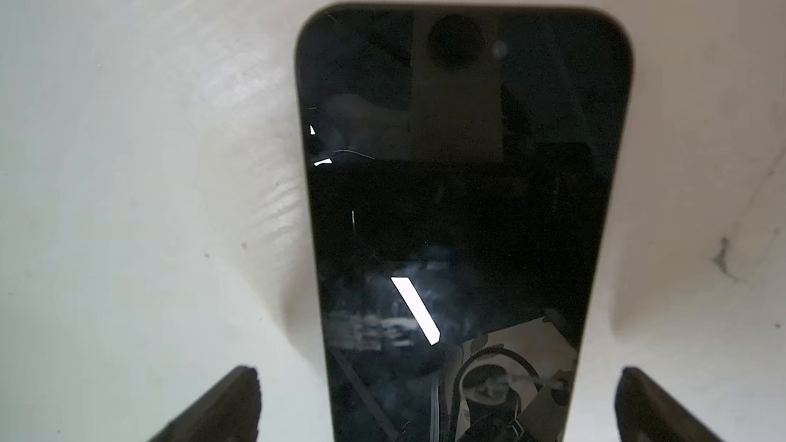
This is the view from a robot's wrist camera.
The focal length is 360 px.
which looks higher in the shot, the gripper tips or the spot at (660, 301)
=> the spot at (660, 301)
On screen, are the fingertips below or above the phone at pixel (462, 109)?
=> below
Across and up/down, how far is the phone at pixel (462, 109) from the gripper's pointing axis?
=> right by 0.5 centimetres, up by 6.5 centimetres
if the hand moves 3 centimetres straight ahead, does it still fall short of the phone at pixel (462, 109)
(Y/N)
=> N
